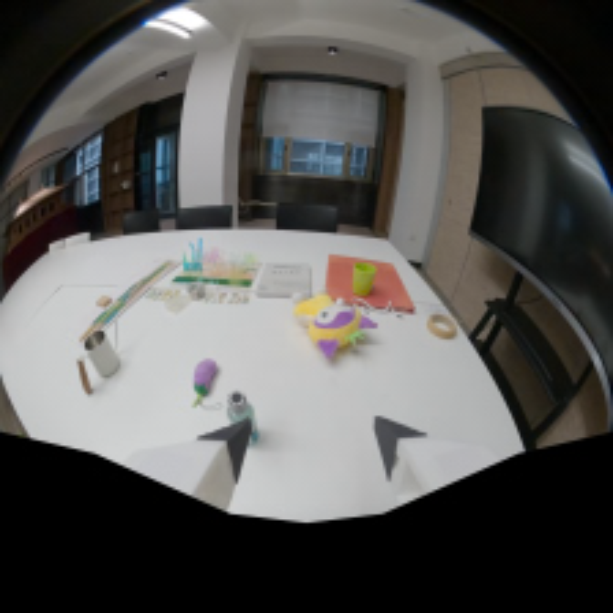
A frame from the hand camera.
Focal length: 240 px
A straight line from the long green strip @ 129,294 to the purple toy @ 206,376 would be 54 centimetres long.
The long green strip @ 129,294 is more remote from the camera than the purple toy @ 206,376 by 26 centimetres.
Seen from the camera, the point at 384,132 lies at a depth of 358 centimetres.
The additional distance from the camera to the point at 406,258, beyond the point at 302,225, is 134 centimetres.
